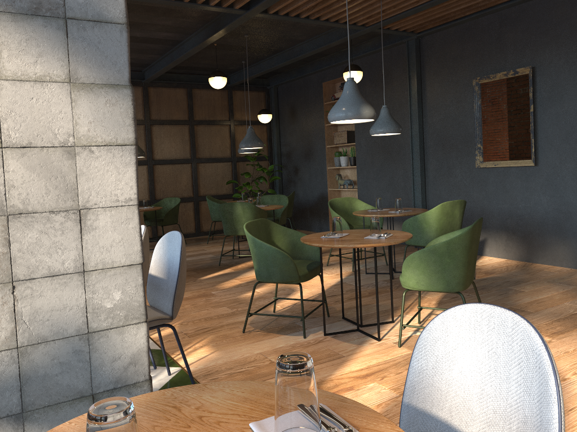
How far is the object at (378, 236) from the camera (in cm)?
354.7
